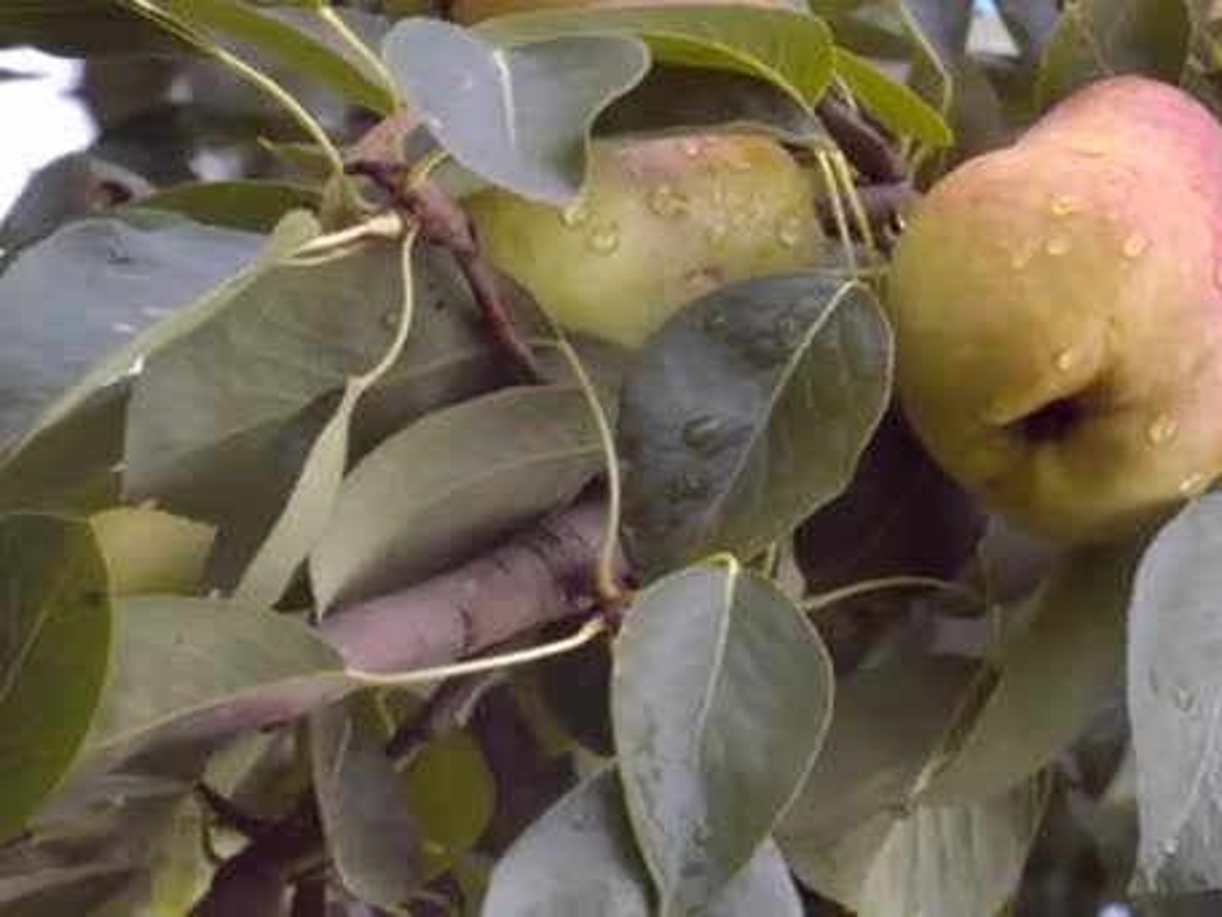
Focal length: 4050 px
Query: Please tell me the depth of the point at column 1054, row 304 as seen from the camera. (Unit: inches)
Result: 27.7 inches
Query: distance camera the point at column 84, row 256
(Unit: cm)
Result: 66.0 centimetres
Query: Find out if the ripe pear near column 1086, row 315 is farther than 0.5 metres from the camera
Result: Yes
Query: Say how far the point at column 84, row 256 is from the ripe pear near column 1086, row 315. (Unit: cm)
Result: 17.2 centimetres
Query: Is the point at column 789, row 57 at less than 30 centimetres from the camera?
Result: No
